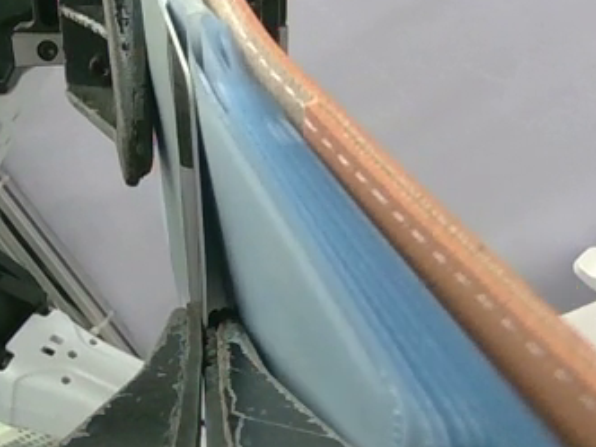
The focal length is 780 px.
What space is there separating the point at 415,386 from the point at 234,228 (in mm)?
43

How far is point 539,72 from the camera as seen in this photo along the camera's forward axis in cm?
65.3

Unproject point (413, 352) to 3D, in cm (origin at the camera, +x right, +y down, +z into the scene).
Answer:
(1.2, 1.3, 8.2)

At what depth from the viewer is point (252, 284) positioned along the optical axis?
0.368 ft

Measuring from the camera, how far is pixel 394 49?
25.72 inches

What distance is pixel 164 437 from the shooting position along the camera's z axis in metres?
0.084

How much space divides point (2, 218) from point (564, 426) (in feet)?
2.352

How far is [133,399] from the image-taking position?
95mm

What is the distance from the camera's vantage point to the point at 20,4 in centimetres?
29.3

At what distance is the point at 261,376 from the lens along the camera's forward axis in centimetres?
10.6

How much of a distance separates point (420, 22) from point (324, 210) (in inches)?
22.78

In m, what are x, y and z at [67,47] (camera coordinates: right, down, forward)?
(-0.064, -0.049, 0.209)

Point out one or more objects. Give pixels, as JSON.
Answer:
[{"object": "thin pale card", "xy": [175, 106]}]

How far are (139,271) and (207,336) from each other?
25.85 inches

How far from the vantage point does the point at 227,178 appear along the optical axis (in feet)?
0.364

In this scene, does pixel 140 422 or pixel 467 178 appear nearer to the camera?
pixel 140 422

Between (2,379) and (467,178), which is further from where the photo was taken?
(467,178)

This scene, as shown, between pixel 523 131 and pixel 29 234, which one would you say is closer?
pixel 523 131
